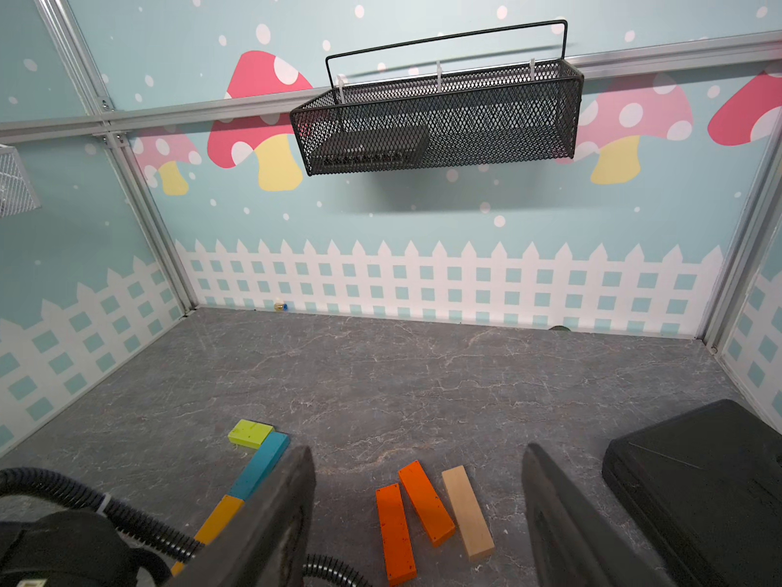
To be level with the orange block at (x=431, y=510), the gripper must still advance 0.170 m.
In the plane normal to the approach direction, the tool must move to align with the orange block at (x=431, y=510) by 0.014 m right and 0.302 m down.
